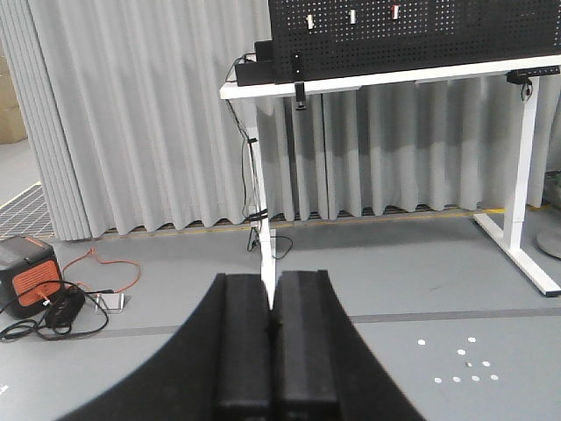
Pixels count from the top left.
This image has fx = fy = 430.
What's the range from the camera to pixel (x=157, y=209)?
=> Around 233 centimetres.
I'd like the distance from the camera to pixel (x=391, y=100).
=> About 204 centimetres from the camera.
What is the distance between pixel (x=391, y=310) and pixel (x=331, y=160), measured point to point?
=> It's about 83 centimetres.
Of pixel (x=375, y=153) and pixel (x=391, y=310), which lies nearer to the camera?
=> Pixel (x=391, y=310) is nearer.
